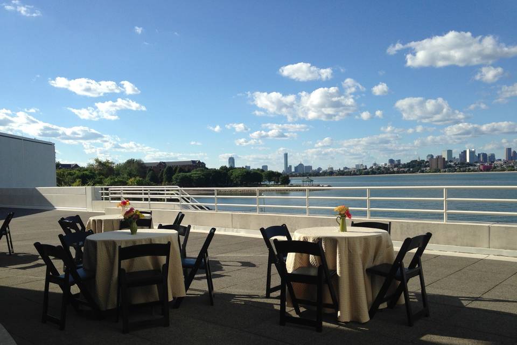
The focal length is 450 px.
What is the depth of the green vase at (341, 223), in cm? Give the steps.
Edges: (341, 215), (341, 232)
Physical size ≈ 22.2 cm
Size in pixels = 232 − 215 = 17 px
Distance from the camera = focal length × physical size ÷ size in pixels = 450 × 22.2 ÷ 17 = 587.6 cm
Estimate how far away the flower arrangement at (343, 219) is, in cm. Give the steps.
Edges: (340, 205), (346, 231)
Physical size ≈ 36.6 cm
Size in pixels = √((346 − 340)² + (231 − 205)²) = 27 px
Distance from the camera = focal length × physical size ÷ size in pixels = 450 × 36.6 ÷ 27 = 610.0 cm
